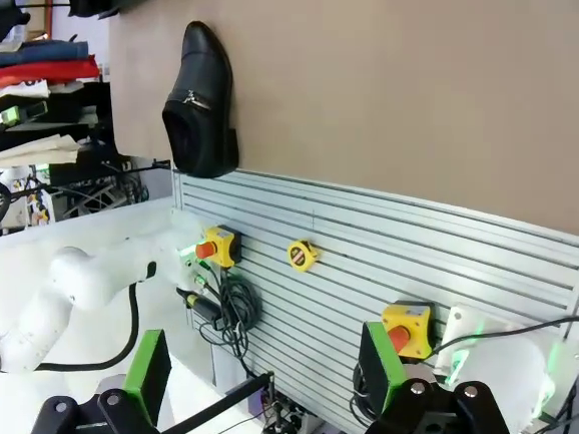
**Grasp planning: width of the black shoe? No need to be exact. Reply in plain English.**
Edge to edge, the black shoe spans 4 inches.

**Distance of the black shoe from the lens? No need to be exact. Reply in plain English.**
From the viewpoint of this photo, the black shoe is 21 inches away.

